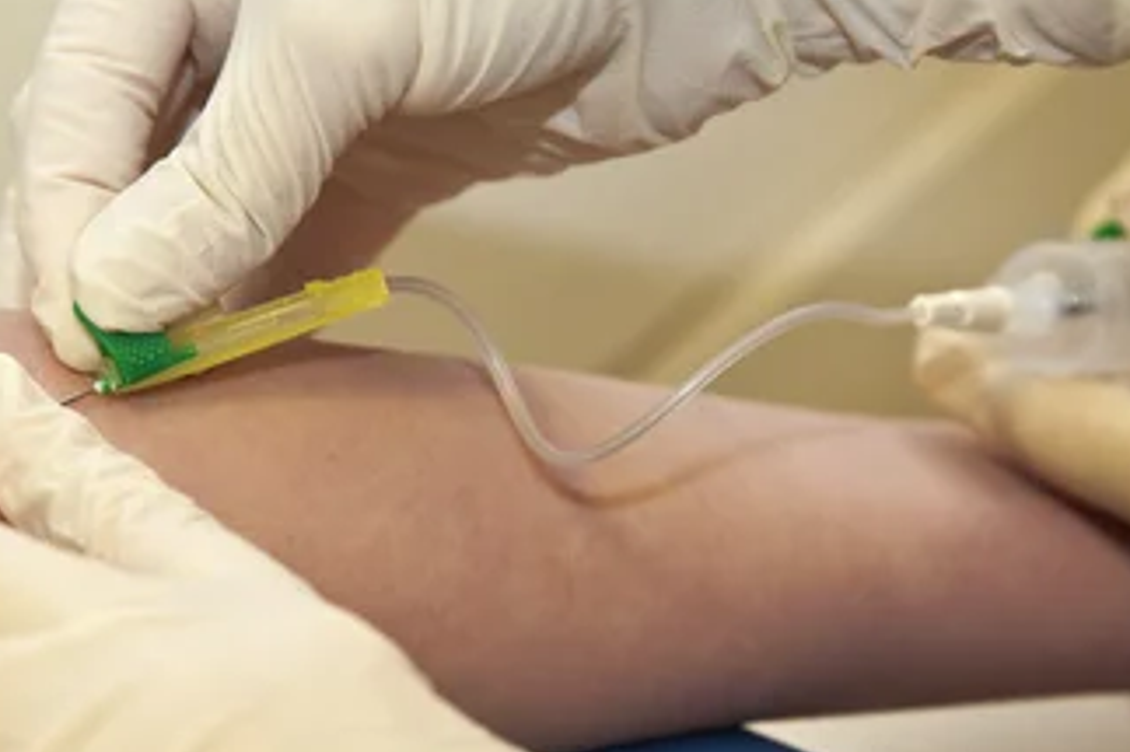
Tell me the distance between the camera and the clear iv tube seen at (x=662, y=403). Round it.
approx. 65 cm
